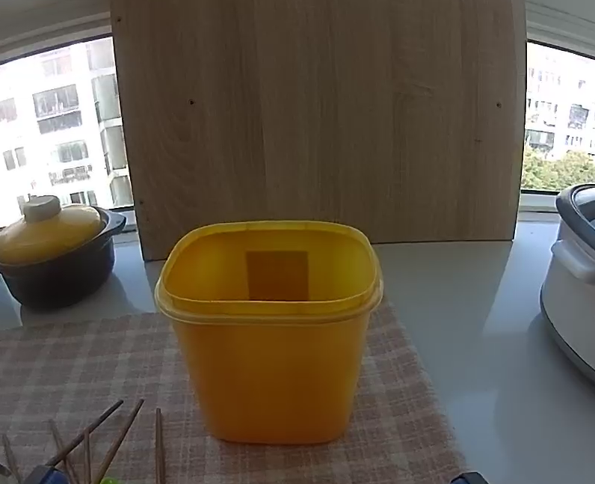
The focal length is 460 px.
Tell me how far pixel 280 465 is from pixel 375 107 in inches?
17.48

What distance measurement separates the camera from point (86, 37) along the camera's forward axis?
551 mm

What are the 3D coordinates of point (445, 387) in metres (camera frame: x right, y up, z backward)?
(0.139, -0.128, -0.392)

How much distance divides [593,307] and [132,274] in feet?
1.75

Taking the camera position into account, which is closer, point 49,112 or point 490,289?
point 490,289

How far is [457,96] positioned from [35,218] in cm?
56.0

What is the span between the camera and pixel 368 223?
2.059ft

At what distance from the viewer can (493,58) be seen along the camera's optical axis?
1.863ft

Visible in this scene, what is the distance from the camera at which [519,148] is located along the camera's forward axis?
619mm

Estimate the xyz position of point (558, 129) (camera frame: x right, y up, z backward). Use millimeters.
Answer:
(493, 234, -756)

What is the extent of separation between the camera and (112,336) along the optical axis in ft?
1.49

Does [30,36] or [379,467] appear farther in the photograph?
[30,36]

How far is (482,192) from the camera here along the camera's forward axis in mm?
634

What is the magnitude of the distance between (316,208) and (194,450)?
1.206 feet

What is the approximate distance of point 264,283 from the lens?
374mm

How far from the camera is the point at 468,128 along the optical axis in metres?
0.60

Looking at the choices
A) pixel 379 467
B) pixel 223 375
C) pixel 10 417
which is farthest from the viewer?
pixel 10 417

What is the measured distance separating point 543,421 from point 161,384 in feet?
1.16

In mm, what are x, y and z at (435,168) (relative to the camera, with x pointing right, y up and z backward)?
(190, 106, -613)

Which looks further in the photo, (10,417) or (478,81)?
(478,81)

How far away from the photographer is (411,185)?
0.62 m

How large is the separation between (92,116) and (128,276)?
0.26 metres

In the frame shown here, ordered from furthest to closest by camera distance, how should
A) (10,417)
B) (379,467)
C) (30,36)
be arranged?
(30,36) > (10,417) > (379,467)
